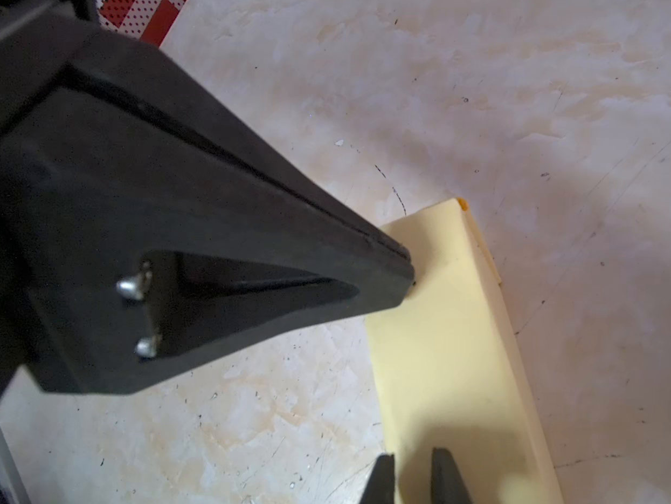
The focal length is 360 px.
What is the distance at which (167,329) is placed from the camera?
100 millimetres

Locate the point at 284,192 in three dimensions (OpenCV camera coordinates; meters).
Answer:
(-0.010, -0.012, 0.085)

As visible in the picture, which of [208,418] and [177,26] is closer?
[208,418]

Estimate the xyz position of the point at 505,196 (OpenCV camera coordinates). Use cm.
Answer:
(10.2, -3.2, 20.4)

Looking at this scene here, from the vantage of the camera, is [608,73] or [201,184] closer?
[201,184]

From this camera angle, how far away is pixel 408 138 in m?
0.256

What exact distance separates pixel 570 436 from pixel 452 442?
0.109 m

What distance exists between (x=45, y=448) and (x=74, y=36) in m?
0.424

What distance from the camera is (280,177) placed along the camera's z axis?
8.7cm

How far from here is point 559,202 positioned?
185mm

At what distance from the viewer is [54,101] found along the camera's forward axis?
0.221 feet

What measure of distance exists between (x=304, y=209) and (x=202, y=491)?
0.856 feet

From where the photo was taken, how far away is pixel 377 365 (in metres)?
0.108

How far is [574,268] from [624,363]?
0.050 metres

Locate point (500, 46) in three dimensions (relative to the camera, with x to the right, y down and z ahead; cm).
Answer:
(11.2, -13.0, 23.5)

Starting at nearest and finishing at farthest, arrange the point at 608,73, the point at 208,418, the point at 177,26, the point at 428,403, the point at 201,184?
1. the point at 201,184
2. the point at 428,403
3. the point at 608,73
4. the point at 208,418
5. the point at 177,26

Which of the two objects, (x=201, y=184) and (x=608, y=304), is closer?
(x=201, y=184)

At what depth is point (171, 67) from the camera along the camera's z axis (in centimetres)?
8.6

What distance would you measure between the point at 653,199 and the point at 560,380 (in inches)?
3.92

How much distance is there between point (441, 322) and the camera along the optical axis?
0.102 metres

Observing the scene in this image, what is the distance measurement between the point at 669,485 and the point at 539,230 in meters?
0.126

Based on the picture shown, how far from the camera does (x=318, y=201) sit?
3.59 inches

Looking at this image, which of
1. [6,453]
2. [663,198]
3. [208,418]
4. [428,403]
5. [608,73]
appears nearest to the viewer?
[428,403]
